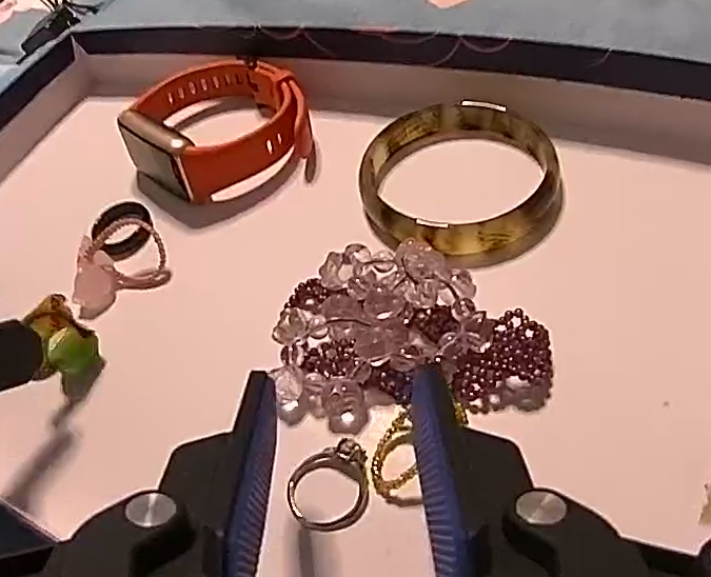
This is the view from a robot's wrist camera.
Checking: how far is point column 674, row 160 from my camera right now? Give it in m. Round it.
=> 0.19 metres
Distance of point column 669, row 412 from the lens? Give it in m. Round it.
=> 0.14 metres
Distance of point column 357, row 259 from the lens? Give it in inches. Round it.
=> 7 inches
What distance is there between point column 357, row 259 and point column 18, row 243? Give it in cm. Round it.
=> 14 centimetres
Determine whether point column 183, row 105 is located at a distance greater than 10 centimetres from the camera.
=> yes
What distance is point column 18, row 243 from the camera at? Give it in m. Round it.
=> 0.22 metres
